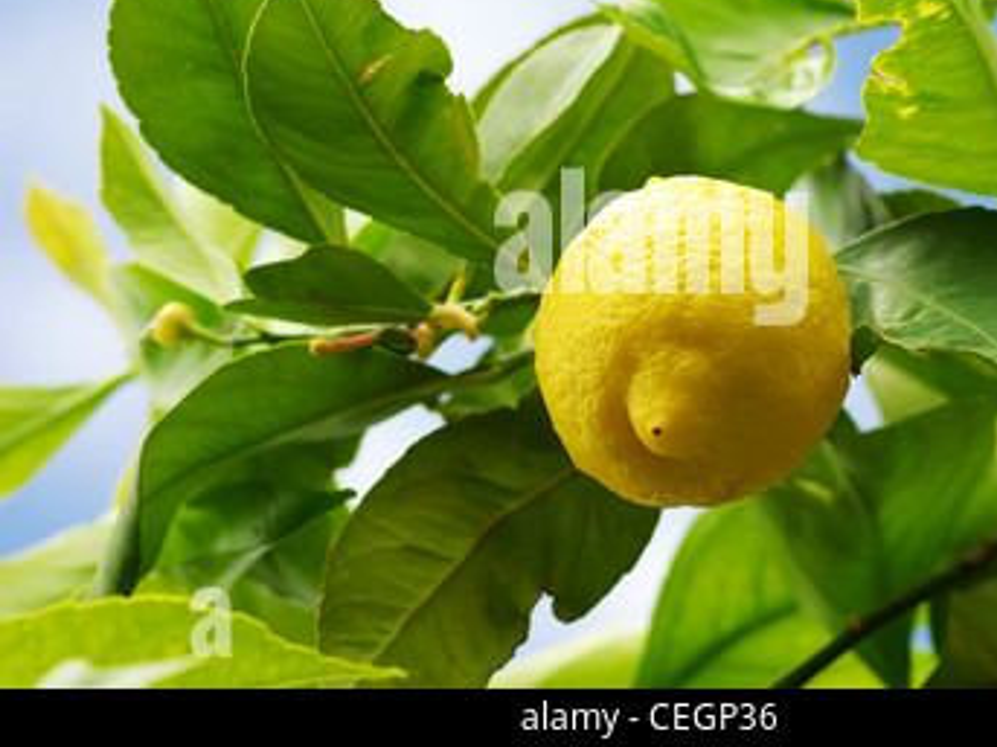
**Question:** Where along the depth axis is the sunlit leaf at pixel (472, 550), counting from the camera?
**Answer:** About 50.4cm.

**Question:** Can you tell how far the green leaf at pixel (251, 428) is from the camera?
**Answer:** About 51.4cm.

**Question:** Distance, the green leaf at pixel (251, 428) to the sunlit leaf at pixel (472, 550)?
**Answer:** About 5.7cm.

